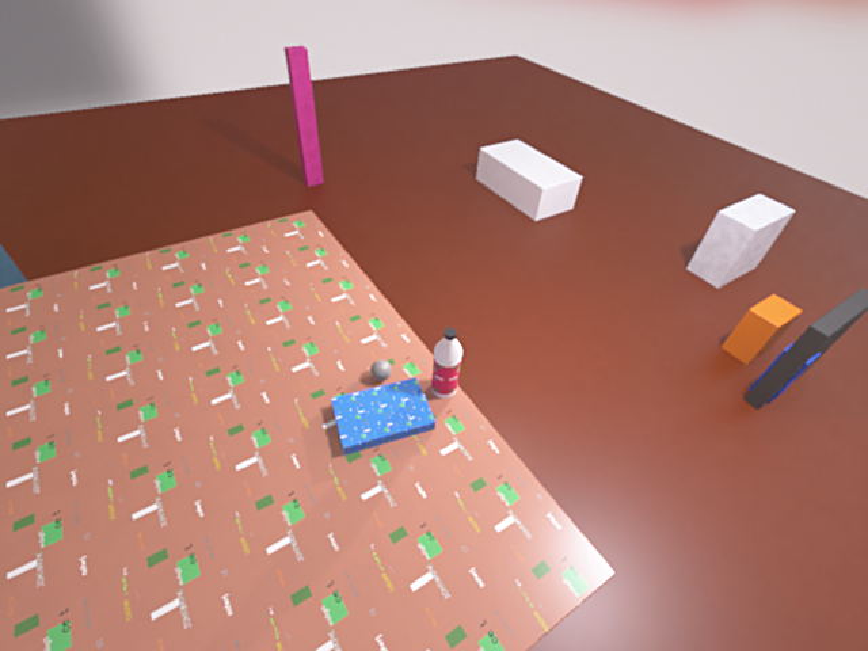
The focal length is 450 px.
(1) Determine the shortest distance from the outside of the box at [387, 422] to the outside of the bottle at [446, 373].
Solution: 3.3 centimetres
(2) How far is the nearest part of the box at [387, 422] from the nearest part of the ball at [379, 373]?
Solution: 2.6 centimetres
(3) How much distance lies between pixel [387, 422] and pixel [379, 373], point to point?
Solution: 14.5 centimetres
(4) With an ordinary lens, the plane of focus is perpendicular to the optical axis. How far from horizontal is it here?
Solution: 45 deg
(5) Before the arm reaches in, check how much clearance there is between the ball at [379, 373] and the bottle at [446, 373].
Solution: 11.0 centimetres
